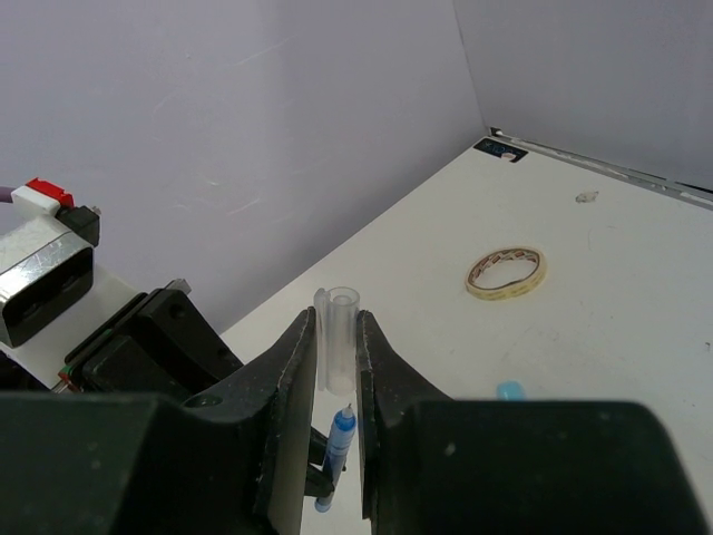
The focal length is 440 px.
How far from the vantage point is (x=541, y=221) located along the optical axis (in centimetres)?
62.9

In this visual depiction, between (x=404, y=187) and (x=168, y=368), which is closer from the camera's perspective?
(x=168, y=368)

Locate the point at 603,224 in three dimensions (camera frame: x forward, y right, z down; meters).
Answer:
(0.580, 0.330, -0.066)

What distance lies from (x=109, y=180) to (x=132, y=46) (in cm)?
17.9

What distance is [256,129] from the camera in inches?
26.33

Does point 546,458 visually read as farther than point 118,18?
No

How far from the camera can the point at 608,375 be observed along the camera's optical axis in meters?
0.449

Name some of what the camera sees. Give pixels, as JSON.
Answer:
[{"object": "tan tape ring", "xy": [507, 272]}, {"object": "clear pen cap", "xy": [338, 326]}]

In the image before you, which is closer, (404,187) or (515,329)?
(515,329)

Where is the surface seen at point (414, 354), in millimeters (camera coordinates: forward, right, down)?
(564, 75, 104)

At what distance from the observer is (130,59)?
21.80 inches

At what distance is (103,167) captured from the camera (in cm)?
59.5

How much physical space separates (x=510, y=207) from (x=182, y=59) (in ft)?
1.693

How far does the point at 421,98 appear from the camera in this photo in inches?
30.54

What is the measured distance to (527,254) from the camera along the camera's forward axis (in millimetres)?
590

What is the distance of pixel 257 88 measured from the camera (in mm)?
641

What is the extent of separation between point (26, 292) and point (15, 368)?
0.323 ft

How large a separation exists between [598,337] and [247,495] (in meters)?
0.509
